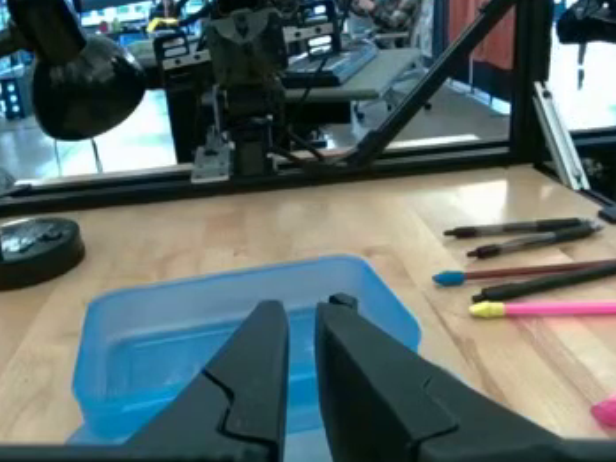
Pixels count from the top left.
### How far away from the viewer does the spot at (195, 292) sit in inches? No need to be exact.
18 inches

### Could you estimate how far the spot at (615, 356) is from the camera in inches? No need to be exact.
16 inches

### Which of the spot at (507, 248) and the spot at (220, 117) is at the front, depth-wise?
the spot at (507, 248)

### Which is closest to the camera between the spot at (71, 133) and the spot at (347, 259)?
the spot at (347, 259)

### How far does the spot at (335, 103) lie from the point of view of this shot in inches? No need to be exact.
40 inches

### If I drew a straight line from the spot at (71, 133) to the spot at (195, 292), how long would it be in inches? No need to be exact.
10 inches

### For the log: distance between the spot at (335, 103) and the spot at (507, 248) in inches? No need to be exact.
22 inches

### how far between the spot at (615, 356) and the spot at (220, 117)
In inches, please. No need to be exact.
20 inches

